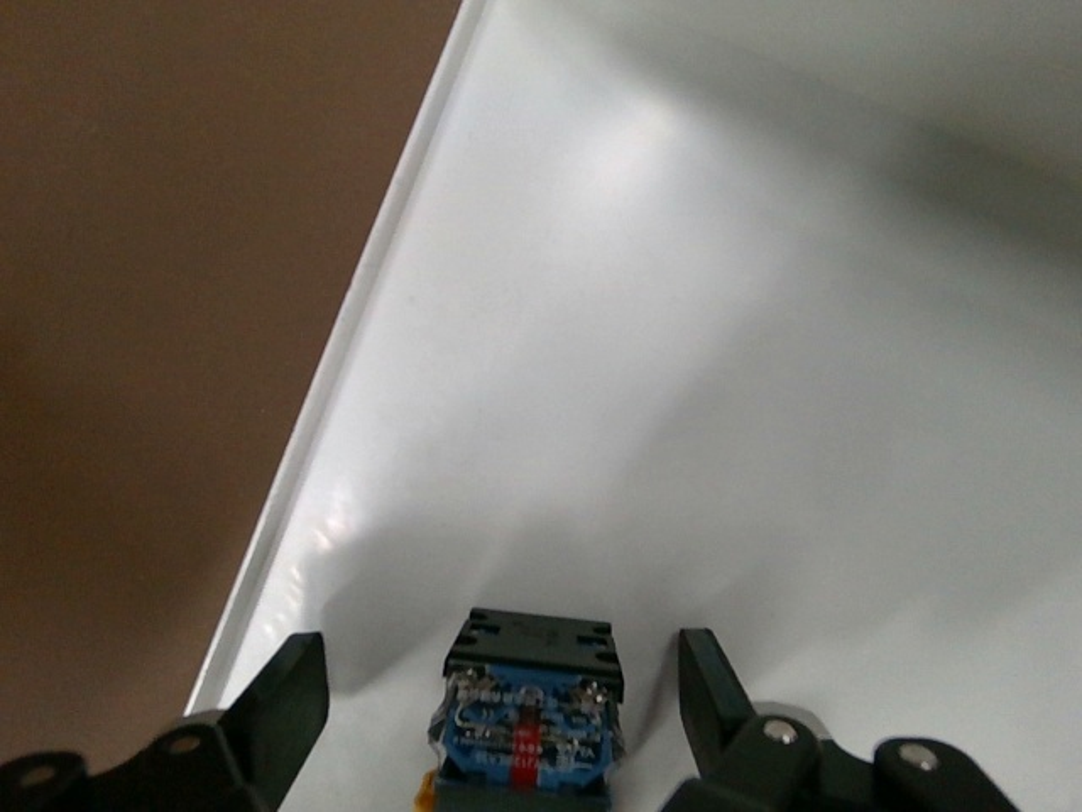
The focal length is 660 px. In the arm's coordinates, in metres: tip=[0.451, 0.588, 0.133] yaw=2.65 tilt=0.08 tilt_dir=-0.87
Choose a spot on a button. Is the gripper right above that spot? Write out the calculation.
Button: at (526, 701)
Going straight down, the gripper lands at: (501, 646)
Gap right in the image: about 0.010 m
Gap up in the image: about 0.005 m, after correcting for the viewing angle (in raw pixels, the point is below the landing spot)
Image right, in the arm's axes = (cos(yaw), sin(yaw)) = (cos(2.65), sin(2.65)) = (-0.882, 0.472)
Image up, in the arm's axes = (-sin(yaw), cos(yaw)) = (-0.472, -0.882)
Move = gap right * image right + gap up * image up = 0.010 * (-0.882, 0.472) + 0.005 * (-0.472, -0.882) = (-0.011, 0.000) m
New position = tip + move = (0.451, 0.588) + (-0.011, 0.000) = (0.440, 0.588) m
Distance to move = sqrt((-0.011)^2 + 0.000^2) = 0.011 m
Lined up (within 0.02 m)? 0.011 < 0.02, so yes
